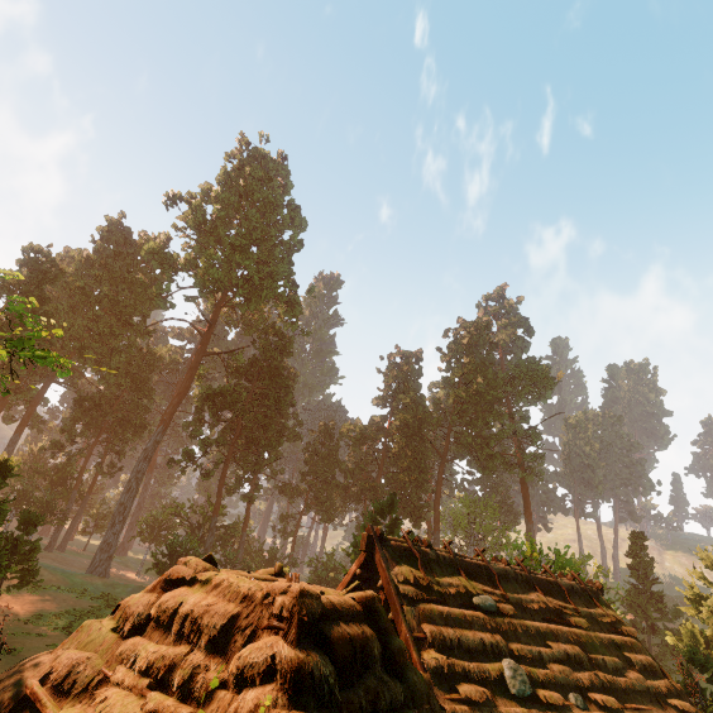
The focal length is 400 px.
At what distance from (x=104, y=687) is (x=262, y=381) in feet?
130

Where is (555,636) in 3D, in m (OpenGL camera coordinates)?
(6.82, -9.62, -13.74)

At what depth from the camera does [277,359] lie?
4833cm

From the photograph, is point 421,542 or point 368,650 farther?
point 421,542

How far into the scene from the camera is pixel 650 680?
14.3 m

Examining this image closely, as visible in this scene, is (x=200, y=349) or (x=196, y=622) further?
(x=200, y=349)

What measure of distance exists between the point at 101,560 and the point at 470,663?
35.2 m

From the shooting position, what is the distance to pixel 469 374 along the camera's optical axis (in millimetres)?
58392

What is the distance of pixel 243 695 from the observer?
519 cm

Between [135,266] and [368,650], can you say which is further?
[135,266]

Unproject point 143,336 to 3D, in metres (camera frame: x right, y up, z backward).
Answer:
(-24.92, 2.24, -46.63)

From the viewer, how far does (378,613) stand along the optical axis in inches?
330

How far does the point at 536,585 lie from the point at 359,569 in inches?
297

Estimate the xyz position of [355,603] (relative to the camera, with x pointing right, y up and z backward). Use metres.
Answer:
(-0.02, -4.86, -7.77)

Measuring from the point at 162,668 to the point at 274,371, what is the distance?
4289cm

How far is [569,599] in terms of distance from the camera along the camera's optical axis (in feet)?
53.3

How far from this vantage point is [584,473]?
78.6 meters

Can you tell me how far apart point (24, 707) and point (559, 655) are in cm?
1424

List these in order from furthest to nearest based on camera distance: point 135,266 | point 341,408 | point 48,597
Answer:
1. point 341,408
2. point 135,266
3. point 48,597

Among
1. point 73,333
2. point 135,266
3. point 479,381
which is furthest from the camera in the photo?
point 479,381

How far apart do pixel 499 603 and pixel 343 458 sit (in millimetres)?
65537

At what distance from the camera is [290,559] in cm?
4855

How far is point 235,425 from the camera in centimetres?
4494
